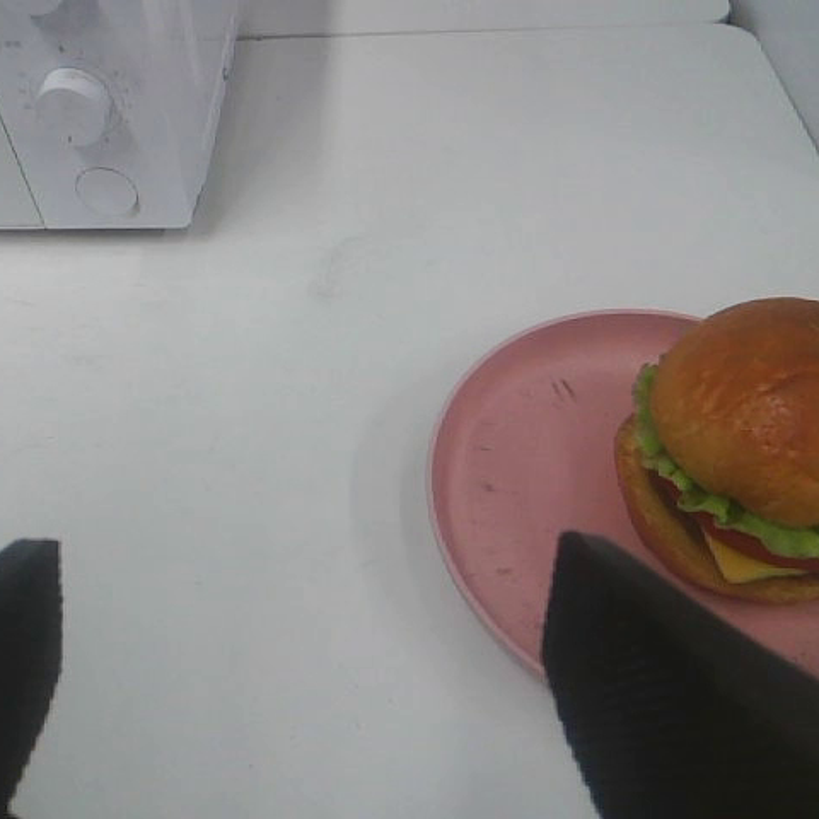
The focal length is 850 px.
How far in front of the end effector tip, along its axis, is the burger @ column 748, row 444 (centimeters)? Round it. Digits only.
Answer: 18
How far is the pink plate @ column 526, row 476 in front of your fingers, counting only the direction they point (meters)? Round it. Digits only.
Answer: 0.25
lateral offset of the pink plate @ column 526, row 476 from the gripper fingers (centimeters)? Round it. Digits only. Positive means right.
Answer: 11
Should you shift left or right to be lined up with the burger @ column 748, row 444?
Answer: right
